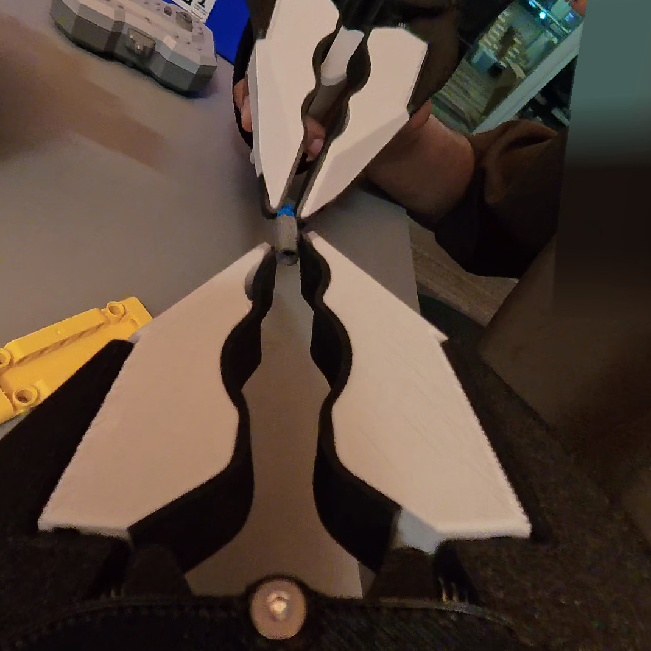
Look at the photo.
Q: Give the depth of the spot at (145, 140) relative to the camera.
A: Roughly 0.280 m.
Q: Camera-wise, the spot at (301, 401) or the spot at (212, 374), which is closer?
A: The closer one is the spot at (212, 374).
Q: Compare the spot at (595, 511) with the spot at (360, 209): which one is closer to the camera?
A: The spot at (595, 511), it seems.
Q: How far from the camera would you say the spot at (469, 428) is?
A: The camera is 0.081 m from the spot at (469, 428).
Q: Camera-to-spot at (444, 404) range?
A: Maybe 0.085 m.
